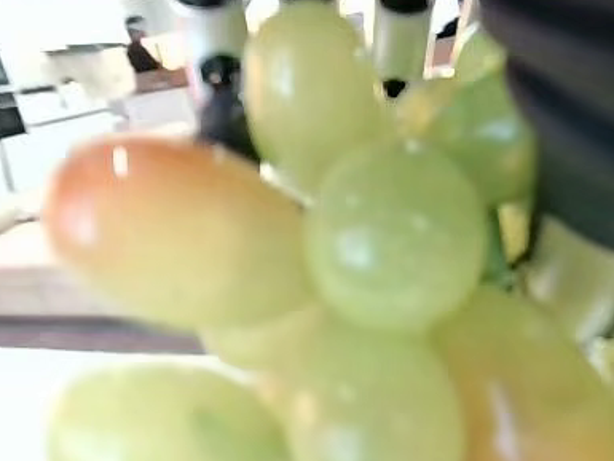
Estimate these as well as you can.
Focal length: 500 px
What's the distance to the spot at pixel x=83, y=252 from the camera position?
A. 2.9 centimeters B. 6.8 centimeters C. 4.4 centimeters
B
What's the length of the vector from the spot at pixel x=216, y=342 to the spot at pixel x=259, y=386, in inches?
0.3 inches
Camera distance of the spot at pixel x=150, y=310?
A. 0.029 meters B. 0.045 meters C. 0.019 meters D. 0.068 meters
D
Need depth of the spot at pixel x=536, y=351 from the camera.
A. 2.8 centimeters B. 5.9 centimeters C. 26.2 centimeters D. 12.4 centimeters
B
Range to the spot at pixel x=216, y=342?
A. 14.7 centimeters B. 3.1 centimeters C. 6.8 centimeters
C
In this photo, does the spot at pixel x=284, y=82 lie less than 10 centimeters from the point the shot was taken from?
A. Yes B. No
A
